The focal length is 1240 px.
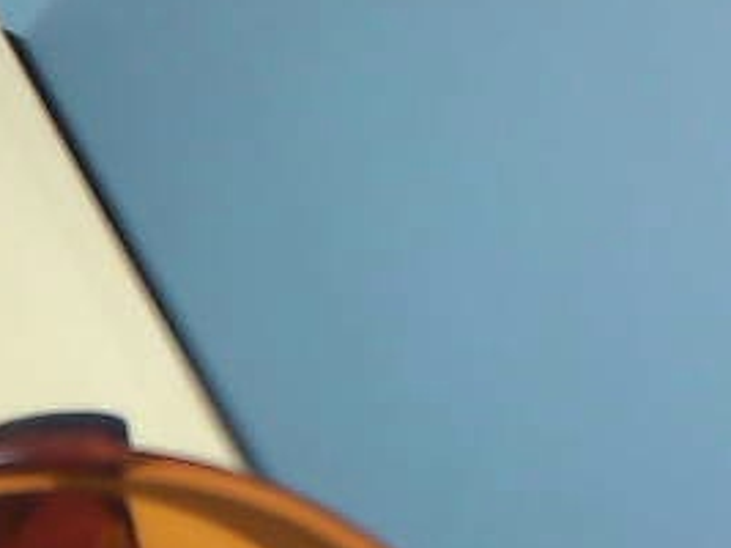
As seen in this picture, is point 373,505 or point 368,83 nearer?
point 373,505

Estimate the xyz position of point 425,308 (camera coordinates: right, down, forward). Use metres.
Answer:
(0.085, 0.049, 1.803)

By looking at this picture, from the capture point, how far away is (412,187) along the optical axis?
1853 millimetres

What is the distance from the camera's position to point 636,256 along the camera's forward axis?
64.33 inches

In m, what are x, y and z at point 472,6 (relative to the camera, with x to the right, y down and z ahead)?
(0.150, -0.383, 1.849)

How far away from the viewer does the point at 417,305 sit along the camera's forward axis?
71.25 inches

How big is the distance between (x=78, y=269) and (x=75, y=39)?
69.46 inches

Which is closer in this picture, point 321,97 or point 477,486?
point 477,486

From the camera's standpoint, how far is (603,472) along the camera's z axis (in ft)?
5.267

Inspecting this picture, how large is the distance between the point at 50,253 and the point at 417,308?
113.8 cm

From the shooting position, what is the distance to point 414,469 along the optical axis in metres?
1.766

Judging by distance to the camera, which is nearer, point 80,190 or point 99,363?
point 99,363

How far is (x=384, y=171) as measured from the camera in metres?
1.891

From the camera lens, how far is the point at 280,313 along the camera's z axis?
77.43 inches

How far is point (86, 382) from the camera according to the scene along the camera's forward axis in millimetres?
637

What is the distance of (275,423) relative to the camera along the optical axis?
194.4 cm

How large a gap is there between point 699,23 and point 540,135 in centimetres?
23.9

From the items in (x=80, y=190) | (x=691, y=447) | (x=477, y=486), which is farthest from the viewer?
(x=477, y=486)

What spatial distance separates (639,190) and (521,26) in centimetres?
31.0

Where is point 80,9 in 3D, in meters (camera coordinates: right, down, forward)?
(-0.547, -0.510, 2.378)

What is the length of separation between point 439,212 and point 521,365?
26.3 centimetres

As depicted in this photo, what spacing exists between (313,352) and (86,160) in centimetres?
66.9

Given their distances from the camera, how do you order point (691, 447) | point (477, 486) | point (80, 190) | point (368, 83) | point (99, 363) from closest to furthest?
point (99, 363)
point (80, 190)
point (691, 447)
point (477, 486)
point (368, 83)
